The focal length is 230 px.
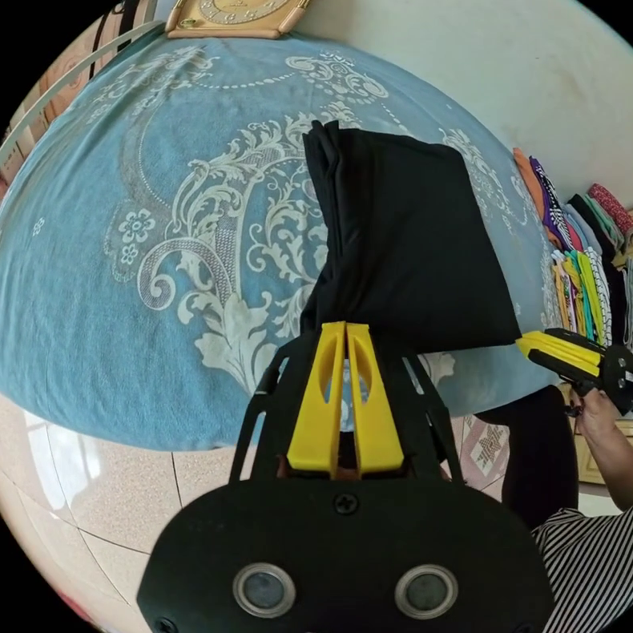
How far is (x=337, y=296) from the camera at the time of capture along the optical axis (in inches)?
10.92

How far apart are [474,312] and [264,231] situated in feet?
1.231

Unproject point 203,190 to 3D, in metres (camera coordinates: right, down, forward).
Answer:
(-0.166, -0.183, 0.279)

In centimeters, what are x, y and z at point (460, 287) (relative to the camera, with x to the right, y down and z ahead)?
(25.6, -5.7, 35.0)

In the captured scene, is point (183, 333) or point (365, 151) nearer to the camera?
point (183, 333)

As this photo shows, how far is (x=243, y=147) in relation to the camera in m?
0.315

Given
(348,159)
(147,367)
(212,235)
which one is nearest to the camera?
(147,367)

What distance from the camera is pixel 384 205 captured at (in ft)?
1.132

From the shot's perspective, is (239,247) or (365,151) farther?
(365,151)

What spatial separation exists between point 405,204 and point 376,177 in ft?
0.239

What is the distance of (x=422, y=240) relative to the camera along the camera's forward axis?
352 mm

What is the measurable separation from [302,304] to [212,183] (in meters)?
0.228

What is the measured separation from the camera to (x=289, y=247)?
0.301m

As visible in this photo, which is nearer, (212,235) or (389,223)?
(212,235)

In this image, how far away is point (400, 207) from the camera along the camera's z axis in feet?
1.168

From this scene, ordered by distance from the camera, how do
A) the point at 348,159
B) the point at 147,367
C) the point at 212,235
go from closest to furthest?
the point at 147,367 → the point at 212,235 → the point at 348,159

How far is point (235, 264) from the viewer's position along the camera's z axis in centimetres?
27.4

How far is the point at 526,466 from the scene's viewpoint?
0.385 m

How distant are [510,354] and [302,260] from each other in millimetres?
538

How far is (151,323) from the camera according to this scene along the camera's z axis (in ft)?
0.746

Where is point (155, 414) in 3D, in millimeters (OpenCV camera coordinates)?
(-187, 106, 205)

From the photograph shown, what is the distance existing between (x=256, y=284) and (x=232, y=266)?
0.039 meters

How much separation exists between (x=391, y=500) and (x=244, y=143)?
1.523 ft
